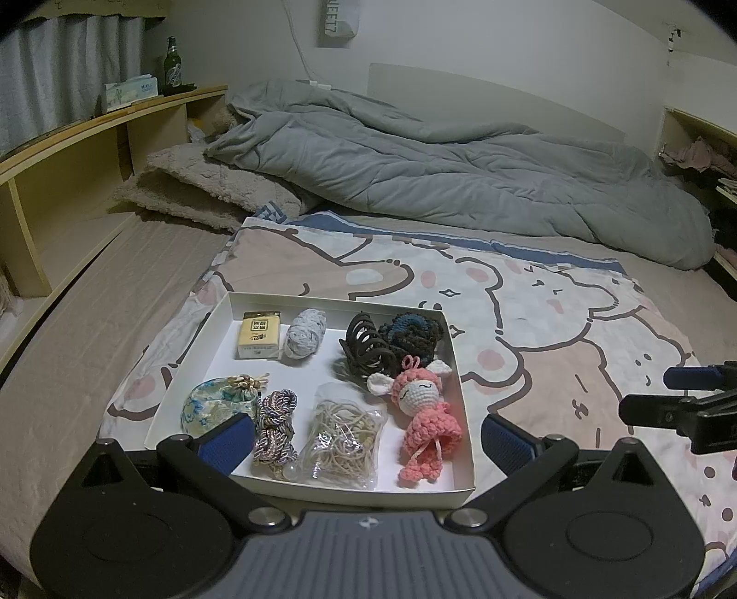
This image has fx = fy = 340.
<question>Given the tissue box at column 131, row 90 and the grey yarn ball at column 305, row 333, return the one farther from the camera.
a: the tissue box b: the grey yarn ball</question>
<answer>a</answer>
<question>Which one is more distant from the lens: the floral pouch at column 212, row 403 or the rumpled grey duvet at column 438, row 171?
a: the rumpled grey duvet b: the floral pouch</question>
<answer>a</answer>
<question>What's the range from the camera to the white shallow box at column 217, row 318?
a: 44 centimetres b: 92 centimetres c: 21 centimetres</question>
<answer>a</answer>
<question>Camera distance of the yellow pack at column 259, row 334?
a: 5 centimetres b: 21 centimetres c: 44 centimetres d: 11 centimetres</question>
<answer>c</answer>
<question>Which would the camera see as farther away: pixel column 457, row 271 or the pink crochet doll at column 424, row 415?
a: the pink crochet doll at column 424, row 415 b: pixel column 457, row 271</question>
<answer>b</answer>
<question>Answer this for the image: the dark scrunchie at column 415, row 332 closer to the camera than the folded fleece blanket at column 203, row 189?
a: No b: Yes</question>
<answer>b</answer>
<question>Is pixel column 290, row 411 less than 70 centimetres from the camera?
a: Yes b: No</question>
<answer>a</answer>
